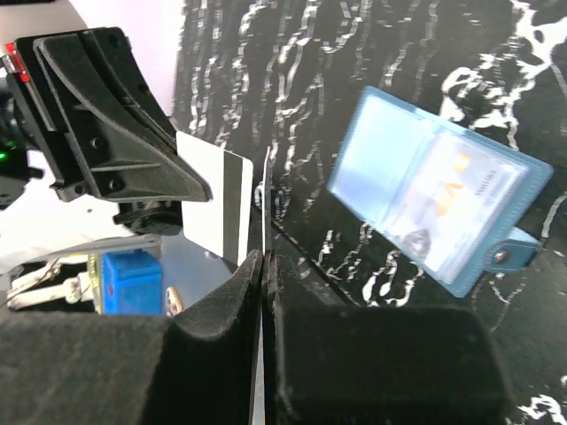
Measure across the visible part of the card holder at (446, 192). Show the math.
True size ≈ 10.0 cm
Edges: (410, 259), (467, 130)
Apparent size = √((467 - 410)² + (259 - 130)²) = 141 px
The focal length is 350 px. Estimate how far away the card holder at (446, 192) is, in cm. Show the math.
Distance = focal length × true size / apparent size = 350 × 10.0 / 141 = 24.8 cm
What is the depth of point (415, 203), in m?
0.262
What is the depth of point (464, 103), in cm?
23.5
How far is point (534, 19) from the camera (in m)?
0.199
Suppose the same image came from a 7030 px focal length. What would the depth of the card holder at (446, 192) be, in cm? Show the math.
Distance = focal length × true size / apparent size = 7030 × 10.0 / 141 = 498.6 cm
